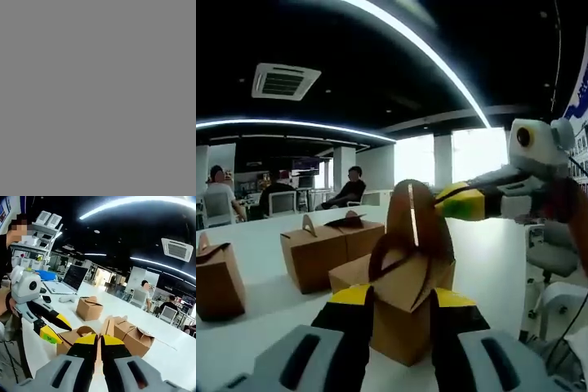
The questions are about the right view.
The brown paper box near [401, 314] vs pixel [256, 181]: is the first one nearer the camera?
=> yes
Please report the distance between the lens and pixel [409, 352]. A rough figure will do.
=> ~10 cm
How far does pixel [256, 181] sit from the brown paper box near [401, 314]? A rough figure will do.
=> ~608 cm
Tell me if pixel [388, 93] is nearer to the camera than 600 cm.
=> yes
